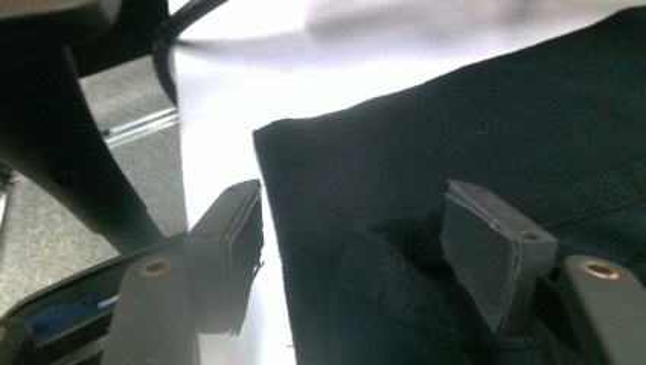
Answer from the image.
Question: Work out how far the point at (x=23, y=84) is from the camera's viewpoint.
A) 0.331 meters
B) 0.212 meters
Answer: B) 0.212 meters

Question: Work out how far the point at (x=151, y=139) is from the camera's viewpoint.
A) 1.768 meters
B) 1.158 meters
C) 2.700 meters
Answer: B) 1.158 meters

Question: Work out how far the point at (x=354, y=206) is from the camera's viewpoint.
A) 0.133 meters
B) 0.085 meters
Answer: A) 0.133 meters

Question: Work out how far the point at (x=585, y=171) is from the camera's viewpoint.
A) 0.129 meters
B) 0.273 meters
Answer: A) 0.129 meters

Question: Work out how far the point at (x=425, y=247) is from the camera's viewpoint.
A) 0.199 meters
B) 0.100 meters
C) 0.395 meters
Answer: B) 0.100 meters

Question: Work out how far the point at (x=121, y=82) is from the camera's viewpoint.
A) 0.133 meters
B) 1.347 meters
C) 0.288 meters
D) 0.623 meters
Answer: B) 1.347 meters

